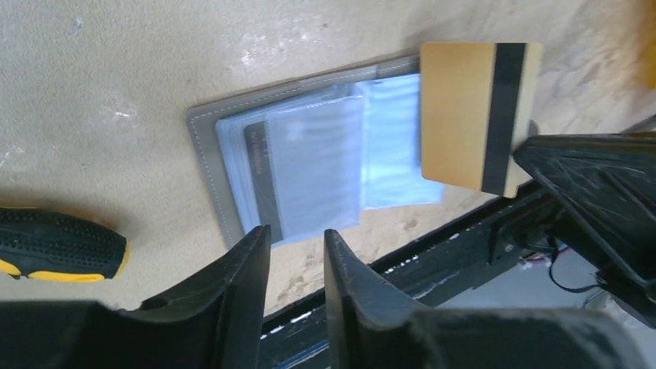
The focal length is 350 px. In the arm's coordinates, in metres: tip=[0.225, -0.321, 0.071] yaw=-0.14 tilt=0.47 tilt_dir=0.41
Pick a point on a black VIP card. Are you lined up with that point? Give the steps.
Black VIP card: at (255, 130)
Going straight down, the gripper lands at: (263, 174)
Offset right in the picture ≈ -0.002 m
Offset up in the picture ≈ 0.027 m
Picture right, in the arm's axes = (cos(yaw), sin(yaw)) = (cos(-0.14), sin(-0.14)) = (0.990, -0.140)
Picture up, in the arm's axes = (-sin(yaw), cos(yaw)) = (0.140, 0.990)
Move = offset right * picture right + offset up * picture up = -0.002 * (0.990, -0.140) + 0.027 * (0.140, 0.990) = (0.002, 0.027) m
Target = tip + move = (0.225, -0.321) + (0.002, 0.027) = (0.227, -0.294) m
Length of the move = sqrt(0.002^2 + 0.027^2) = 0.027 m
Lined up (within 0.02 m)? 0.027 >= 0.02, so no
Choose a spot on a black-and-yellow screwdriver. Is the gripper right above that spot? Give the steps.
Black-and-yellow screwdriver: at (41, 244)
Going straight down, the gripper lands at: (263, 174)
Offset right in the picture ≈ -0.099 m
Offset up in the picture ≈ -0.003 m
Picture right, in the arm's axes = (cos(yaw), sin(yaw)) = (cos(-0.14), sin(-0.14)) = (0.990, -0.140)
Picture up, in the arm's axes = (-sin(yaw), cos(yaw)) = (0.140, 0.990)
Move = offset right * picture right + offset up * picture up = -0.099 * (0.990, -0.140) + (-0.003) * (0.140, 0.990) = (-0.098, 0.011) m
Target = tip + move = (0.225, -0.321) + (-0.098, 0.011) = (0.127, -0.310) m
Length of the move = sqrt((-0.098)^2 + 0.011^2) = 0.099 m
Lined up (within 0.02 m)? 0.099 >= 0.02, so no
